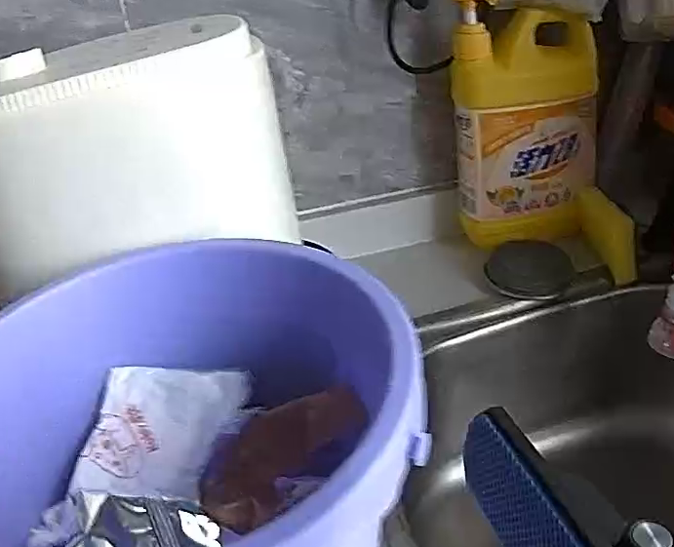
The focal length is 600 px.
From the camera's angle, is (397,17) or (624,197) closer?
(397,17)

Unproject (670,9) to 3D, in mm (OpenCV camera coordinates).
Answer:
(321, -232, 455)

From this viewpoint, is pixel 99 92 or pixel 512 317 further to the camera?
pixel 512 317

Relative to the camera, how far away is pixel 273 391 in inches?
12.13

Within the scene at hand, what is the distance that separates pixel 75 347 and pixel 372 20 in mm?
381

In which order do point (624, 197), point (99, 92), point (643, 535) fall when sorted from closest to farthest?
point (643, 535) < point (99, 92) < point (624, 197)

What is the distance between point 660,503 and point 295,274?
16.80 inches

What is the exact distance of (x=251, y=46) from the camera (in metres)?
0.32

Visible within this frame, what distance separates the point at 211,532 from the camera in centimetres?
19.9

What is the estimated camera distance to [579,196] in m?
0.54

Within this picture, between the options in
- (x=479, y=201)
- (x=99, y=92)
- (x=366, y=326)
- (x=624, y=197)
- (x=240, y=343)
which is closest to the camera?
(x=366, y=326)

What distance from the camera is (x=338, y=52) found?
0.51 m

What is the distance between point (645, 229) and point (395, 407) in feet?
1.53

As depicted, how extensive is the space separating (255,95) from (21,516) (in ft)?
0.80

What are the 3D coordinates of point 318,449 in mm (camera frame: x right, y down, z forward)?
(-7, 80, 267)

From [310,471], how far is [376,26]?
391 millimetres

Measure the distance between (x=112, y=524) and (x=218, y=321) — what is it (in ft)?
0.44

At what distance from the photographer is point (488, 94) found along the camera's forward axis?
0.48 metres

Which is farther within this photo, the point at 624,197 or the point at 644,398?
the point at 624,197

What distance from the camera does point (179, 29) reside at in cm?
35.7

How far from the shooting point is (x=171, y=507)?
19.8 cm

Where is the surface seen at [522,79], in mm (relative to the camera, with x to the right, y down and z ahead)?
(162, -159, 473)

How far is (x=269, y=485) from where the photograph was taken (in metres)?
0.26
